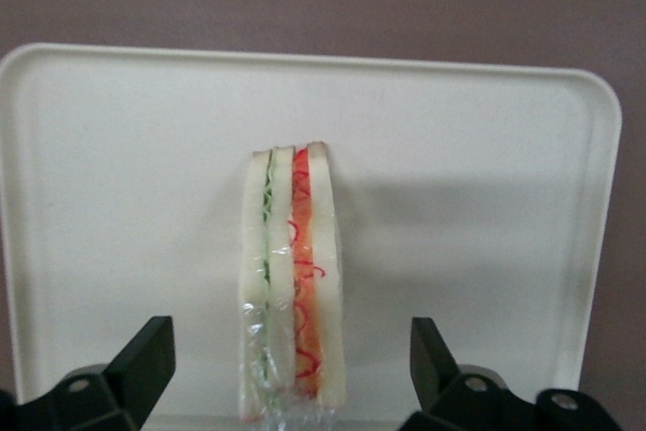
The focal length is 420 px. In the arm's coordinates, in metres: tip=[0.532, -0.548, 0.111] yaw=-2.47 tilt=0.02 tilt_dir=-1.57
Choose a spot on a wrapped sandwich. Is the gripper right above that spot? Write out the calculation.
Wrapped sandwich: pixel (291, 281)
Spot straight below the gripper: (299, 292)
Error right in the image ≈ -0.003 m
Error up in the image ≈ 0.005 m
Image right, in the arm's axes = (cos(yaw), sin(yaw)) = (cos(-2.47), sin(-2.47)) = (-0.783, -0.622)
Image up, in the arm's axes = (-sin(yaw), cos(yaw)) = (0.622, -0.783)
Move = error right × image right + error up × image up = -0.003 × (-0.783, -0.622) + 0.005 × (0.622, -0.783) = (0.005, -0.002) m
New position = tip + move = (0.532, -0.548) + (0.005, -0.002) = (0.537, -0.550) m
Distance to move = √(0.005² + (-0.002)²) = 0.005 m
Lined up (within 0.02 m)? 0.005 < 0.02, so yes
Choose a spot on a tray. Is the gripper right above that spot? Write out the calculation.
Tray: pixel (119, 197)
Spot straight below the gripper: (299, 292)
Error right in the image ≈ -0.116 m
Error up in the image ≈ 0.034 m
Image right, in the arm's axes = (cos(yaw), sin(yaw)) = (cos(-2.47), sin(-2.47)) = (-0.783, -0.622)
Image up, in the arm's axes = (-sin(yaw), cos(yaw)) = (0.622, -0.783)
Move = error right × image right + error up × image up = -0.116 × (-0.783, -0.622) + 0.034 × (0.622, -0.783) = (0.112, 0.046) m
New position = tip + move = (0.532, -0.548) + (0.112, 0.046) = (0.644, -0.502) m
Distance to move = √(0.112² + 0.046²) = 0.121 m
Lined up (within 0.02 m)? 0.121 ≥ 0.02, so no
